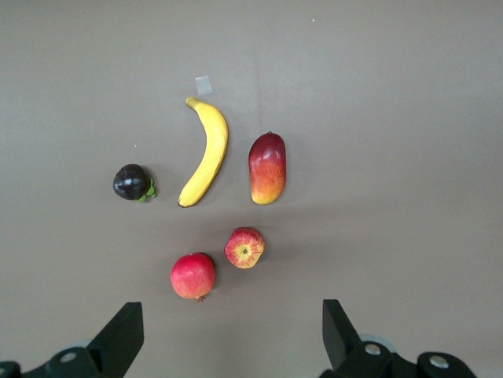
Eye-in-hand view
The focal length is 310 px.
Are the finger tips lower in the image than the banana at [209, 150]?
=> Yes.
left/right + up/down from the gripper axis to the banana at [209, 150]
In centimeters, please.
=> 6.6 centimeters to the left, then 10.2 centimeters up.
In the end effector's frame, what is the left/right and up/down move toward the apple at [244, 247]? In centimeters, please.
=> 0.7 centimeters to the left, then 6.2 centimeters down.
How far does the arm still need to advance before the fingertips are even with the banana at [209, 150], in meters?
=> 0.361 meters.
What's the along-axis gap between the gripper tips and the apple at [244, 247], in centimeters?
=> 34.7 centimeters.
